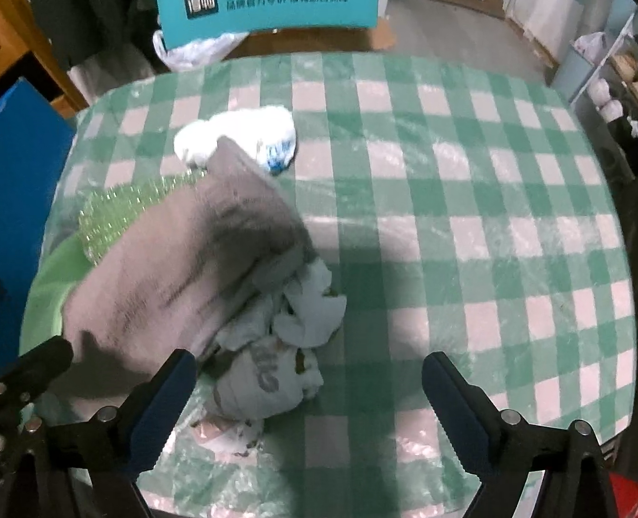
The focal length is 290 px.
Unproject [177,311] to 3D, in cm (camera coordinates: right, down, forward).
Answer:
(-7.2, 2.6, 13.6)

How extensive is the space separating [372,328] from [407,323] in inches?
1.00

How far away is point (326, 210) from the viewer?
217mm

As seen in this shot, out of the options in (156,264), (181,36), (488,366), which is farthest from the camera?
(181,36)

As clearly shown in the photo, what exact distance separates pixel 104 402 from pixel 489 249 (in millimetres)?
292

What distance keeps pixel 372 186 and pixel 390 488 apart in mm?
218

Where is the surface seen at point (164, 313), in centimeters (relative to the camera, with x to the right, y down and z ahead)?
(-7.8, 2.7, 13.2)

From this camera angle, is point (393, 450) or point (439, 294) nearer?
point (393, 450)

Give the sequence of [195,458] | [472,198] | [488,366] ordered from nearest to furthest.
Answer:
[195,458] < [488,366] < [472,198]

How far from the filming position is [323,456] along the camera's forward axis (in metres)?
0.15

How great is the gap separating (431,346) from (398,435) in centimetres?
6.5

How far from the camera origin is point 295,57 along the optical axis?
23.8 cm

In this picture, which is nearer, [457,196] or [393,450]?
[393,450]

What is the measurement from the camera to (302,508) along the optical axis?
13.6 cm

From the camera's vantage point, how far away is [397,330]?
0.622 ft

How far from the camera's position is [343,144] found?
23.1 cm

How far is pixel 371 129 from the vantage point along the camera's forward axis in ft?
0.77

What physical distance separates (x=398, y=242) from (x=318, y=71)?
0.585 feet

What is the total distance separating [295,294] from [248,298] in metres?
0.03

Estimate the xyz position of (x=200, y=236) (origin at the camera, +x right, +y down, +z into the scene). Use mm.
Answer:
(-55, -11, 128)

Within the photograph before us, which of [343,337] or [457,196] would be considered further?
[457,196]

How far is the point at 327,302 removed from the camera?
16.7cm

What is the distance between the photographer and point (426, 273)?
20.3 cm
